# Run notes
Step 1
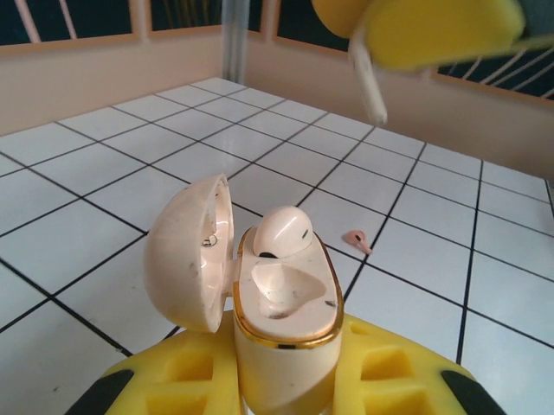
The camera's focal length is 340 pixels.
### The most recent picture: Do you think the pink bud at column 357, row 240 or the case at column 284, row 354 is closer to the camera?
The case.

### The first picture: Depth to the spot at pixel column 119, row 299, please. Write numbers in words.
Twenty-eight centimetres.

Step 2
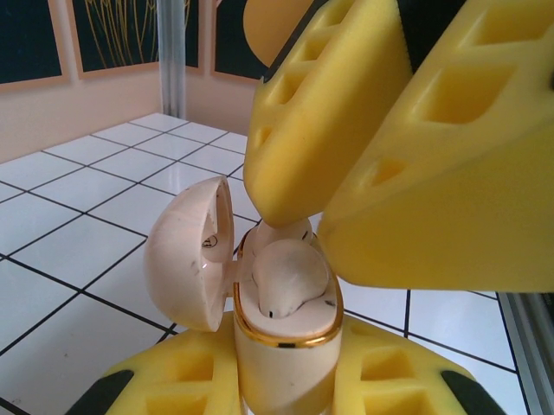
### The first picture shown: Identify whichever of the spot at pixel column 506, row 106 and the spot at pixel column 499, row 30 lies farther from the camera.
The spot at pixel column 506, row 106.

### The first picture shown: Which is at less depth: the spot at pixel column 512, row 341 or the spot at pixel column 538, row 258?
The spot at pixel column 512, row 341.

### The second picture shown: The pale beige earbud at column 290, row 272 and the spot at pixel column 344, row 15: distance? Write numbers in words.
Seven centimetres.

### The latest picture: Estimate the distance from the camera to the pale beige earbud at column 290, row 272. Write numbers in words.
Seven centimetres.

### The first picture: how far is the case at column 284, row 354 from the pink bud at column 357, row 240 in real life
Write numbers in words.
Thirty-two centimetres.

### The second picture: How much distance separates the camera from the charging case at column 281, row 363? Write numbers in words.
Six centimetres.

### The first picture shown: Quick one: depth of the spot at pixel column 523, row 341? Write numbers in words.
Twenty-nine centimetres.

